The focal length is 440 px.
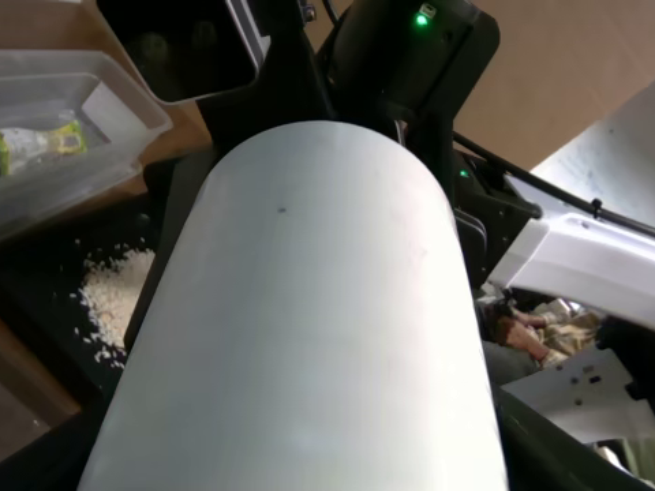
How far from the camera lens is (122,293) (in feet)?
1.573

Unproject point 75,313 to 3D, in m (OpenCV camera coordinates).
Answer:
(-0.249, 0.067, 0.422)

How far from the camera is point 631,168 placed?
9.870 feet

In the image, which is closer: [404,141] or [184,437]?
[184,437]

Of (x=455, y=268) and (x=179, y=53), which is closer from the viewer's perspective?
(x=455, y=268)

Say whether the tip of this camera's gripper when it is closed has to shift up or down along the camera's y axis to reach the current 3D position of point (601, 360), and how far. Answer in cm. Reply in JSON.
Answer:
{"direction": "down", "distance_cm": 5.7}

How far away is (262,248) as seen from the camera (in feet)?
0.267

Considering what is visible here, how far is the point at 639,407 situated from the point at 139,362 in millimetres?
372

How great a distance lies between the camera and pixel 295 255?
7.9 centimetres

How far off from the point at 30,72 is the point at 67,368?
1.086ft

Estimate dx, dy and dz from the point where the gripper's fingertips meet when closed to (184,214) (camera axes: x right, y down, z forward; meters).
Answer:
(-0.038, -0.043, 0.041)

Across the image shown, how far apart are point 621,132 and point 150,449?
3.544 meters

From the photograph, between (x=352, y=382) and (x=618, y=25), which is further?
(x=618, y=25)

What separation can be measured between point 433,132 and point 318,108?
0.290 ft

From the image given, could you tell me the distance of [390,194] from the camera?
0.319 feet

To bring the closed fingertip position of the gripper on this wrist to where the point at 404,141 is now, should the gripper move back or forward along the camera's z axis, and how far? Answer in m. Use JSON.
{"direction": "forward", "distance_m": 0.135}

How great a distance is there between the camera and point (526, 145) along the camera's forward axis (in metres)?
0.819

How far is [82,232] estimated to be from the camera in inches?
19.18

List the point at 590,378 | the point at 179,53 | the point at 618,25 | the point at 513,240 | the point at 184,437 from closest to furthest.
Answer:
the point at 184,437 → the point at 179,53 → the point at 513,240 → the point at 590,378 → the point at 618,25

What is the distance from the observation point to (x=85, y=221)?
1.601ft

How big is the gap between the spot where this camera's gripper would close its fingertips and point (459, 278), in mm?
44

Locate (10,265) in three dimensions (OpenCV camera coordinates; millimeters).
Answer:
(-298, 19, 397)

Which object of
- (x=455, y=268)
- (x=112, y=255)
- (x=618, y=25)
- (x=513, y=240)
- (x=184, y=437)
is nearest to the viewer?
(x=184, y=437)

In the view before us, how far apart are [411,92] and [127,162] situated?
1.653 ft

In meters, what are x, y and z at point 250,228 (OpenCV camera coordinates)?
(-0.015, -0.003, 0.086)

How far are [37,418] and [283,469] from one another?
1.257 ft

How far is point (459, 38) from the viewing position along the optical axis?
205mm
